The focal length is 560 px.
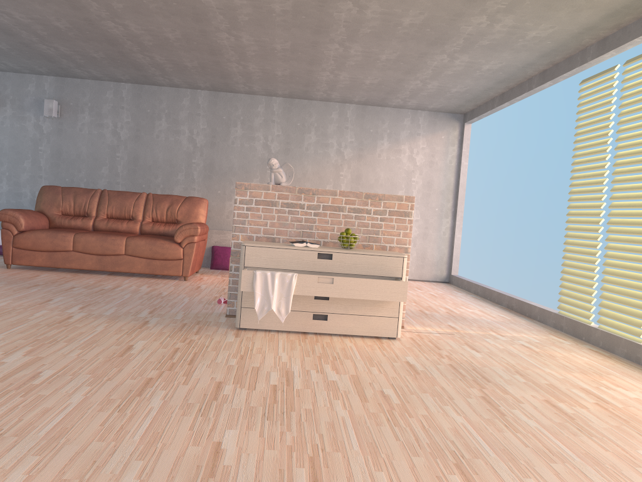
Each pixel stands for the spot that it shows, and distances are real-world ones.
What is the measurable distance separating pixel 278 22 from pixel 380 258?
231 cm

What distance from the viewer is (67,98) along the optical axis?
7698 millimetres

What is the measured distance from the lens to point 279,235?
4340 millimetres

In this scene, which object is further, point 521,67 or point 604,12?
point 521,67

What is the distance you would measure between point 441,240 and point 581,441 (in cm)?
595

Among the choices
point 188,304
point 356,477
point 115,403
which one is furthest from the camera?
point 188,304

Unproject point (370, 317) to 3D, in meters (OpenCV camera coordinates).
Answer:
(0.35, 0.54, 3.96)

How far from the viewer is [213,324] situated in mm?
4045

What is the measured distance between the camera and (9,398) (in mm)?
2287

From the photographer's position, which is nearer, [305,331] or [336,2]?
[305,331]

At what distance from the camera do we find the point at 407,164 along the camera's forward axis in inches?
317

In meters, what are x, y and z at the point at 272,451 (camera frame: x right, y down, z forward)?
(-0.17, 0.75, 1.97)

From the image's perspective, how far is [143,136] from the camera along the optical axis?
25.6 ft

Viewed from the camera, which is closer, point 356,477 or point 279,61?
point 356,477

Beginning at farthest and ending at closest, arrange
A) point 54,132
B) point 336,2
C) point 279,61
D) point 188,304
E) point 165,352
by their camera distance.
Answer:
point 54,132
point 279,61
point 188,304
point 336,2
point 165,352

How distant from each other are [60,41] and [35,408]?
4.91m

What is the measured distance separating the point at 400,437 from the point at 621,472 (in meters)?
0.80

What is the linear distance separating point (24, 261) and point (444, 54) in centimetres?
491

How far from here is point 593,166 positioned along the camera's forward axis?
4.63 metres

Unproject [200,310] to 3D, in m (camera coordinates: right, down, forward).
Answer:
(-0.98, 0.57, 4.52)

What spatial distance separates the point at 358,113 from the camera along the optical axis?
7.97 metres

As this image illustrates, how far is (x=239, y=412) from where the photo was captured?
2327 millimetres

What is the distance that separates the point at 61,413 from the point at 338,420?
1.10m
